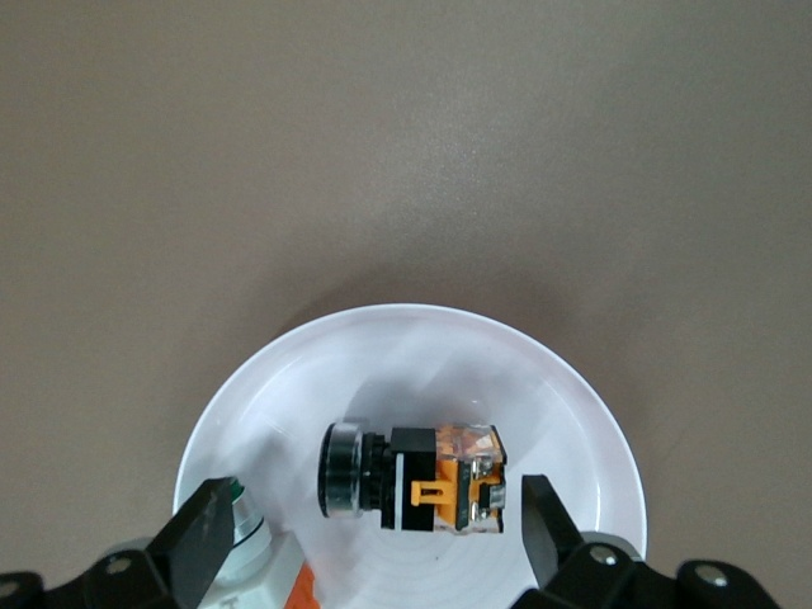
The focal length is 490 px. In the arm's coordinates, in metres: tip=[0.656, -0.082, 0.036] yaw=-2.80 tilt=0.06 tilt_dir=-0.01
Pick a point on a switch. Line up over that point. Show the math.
Switch: at (412, 476)
Where the gripper would land: (381, 466)
Gap right in the image ≈ 0.012 m
Gap up in the image ≈ -0.002 m
Image right, in the arm's axes = (cos(yaw), sin(yaw)) = (cos(-2.80), sin(-2.80)) = (-0.942, -0.335)
Image up, in the arm's axes = (-sin(yaw), cos(yaw)) = (0.335, -0.942)
Move = gap right × image right + gap up × image up = 0.012 × (-0.942, -0.335) + (-0.002) × (0.335, -0.942) = (-0.012, -0.002) m
Goal = tip + move = (0.656, -0.082) + (-0.012, -0.002) = (0.644, -0.084) m
Length of the move = √((-0.012)² + (-0.002)²) = 0.012 m
Lined up before the move (within 0.02 m)? 0.012 < 0.02, so yes
